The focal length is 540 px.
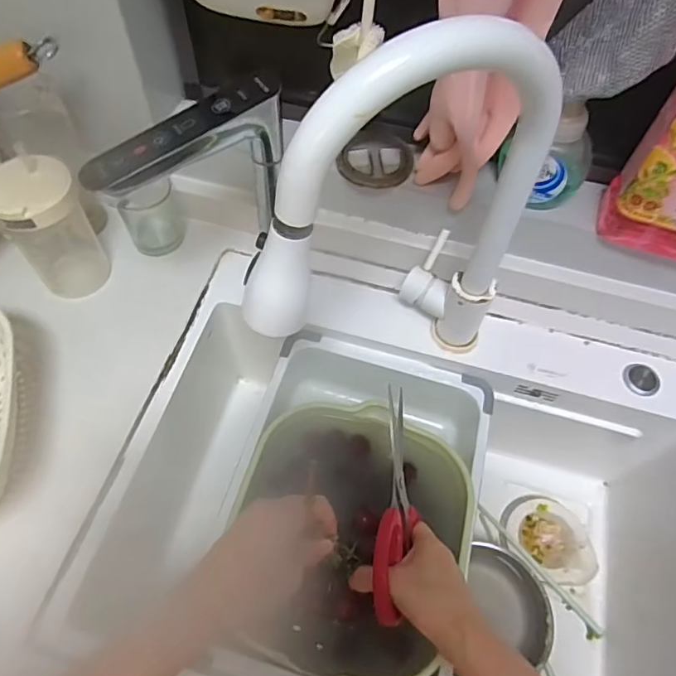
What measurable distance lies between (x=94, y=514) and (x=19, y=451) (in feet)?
0.335

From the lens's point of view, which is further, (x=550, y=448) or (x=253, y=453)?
(x=550, y=448)

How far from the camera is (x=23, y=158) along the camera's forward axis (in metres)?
0.513

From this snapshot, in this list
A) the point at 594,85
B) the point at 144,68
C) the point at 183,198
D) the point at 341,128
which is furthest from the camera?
the point at 183,198

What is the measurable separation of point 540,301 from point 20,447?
588 mm

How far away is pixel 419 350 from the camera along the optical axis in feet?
2.070

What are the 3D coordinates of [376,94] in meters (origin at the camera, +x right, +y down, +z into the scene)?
(0.021, -0.131, 0.288)

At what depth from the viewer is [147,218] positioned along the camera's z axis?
66.4cm

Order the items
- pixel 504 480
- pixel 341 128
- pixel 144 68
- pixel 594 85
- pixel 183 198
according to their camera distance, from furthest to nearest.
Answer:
pixel 504 480
pixel 183 198
pixel 144 68
pixel 594 85
pixel 341 128

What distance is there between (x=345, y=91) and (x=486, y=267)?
0.271 metres

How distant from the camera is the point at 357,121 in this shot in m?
0.295

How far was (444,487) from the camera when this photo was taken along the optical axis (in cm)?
57.1

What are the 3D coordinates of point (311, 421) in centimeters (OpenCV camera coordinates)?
(-2.8, 9.1, 59.0)

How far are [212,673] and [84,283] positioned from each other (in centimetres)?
45.3

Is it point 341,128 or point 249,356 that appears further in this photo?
point 249,356

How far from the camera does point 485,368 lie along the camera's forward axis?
23.91 inches

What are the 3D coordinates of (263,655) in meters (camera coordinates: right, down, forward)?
(-0.065, 0.279, 0.478)

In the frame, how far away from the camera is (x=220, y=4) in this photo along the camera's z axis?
0.458 meters

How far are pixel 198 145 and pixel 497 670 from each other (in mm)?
420

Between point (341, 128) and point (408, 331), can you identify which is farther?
point (408, 331)

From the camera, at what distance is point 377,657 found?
50.3cm

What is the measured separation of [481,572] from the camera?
61.2 cm

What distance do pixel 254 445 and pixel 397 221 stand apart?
11.74 inches
